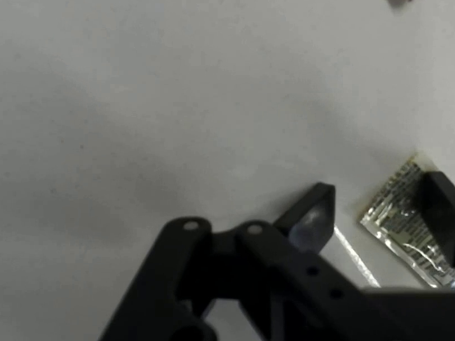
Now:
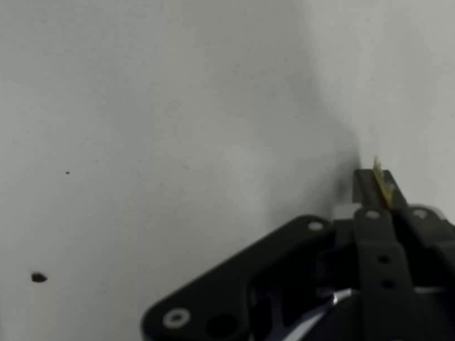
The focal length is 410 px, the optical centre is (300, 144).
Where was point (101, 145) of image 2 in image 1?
hidden
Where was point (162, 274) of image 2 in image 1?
out of view
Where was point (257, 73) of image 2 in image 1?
[299, 152]
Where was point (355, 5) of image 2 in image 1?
[380, 49]
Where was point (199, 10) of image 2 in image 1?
[220, 116]
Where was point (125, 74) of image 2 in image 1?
[161, 209]
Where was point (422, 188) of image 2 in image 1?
out of view
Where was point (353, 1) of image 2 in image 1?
[377, 45]
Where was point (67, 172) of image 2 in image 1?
hidden
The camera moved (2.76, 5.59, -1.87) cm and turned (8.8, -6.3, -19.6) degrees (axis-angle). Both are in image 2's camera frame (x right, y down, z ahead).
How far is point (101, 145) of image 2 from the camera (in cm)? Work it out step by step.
Match in image 1: hidden, so can't triangulate
Depth: about 16.7 cm
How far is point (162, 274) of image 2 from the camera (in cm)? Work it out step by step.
Match in image 1: out of view, so can't triangulate
Depth: about 18.7 cm
